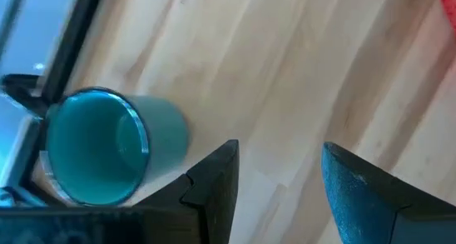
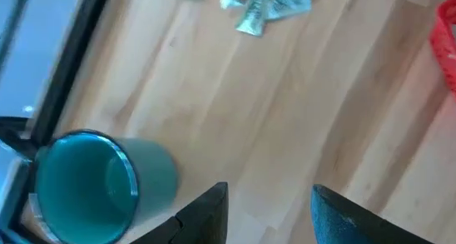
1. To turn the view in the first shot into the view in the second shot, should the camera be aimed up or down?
up
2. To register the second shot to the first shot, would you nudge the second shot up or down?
up
